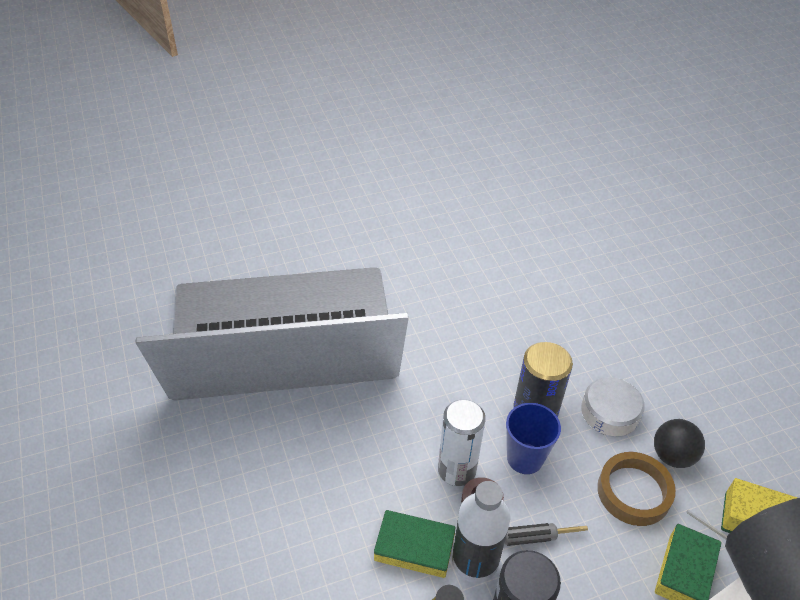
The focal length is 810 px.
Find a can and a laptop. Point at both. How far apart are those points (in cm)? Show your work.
Can: at (544, 376), depth ~ 106.9 cm
Laptop: at (279, 344), depth ~ 104.2 cm
Gap across the image ~ 35.0 cm
Depth gap = 106.9 - 104.2 = 2.7 cm
Total distance = sqrt(gap across the image**2 + depth gap**2) = sqrt(35.0**2 + 2.7**2) = 35.1 cm
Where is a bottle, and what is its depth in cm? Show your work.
Location: (480, 533)
Edges: (457, 527), (505, 535)
Span in pixels = sqrt((505 - 457)**2 + (535 - 527)**2) = 49 px
Real span ~ 5.6 cm
Distance = focal length * real span / span in pixels = 810 * 5.6 / 49 = 92.6 cm
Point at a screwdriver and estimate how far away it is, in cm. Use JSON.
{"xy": [537, 533], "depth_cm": 102.4}
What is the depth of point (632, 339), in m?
1.27
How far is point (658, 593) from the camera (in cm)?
99.1
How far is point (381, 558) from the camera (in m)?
1.00
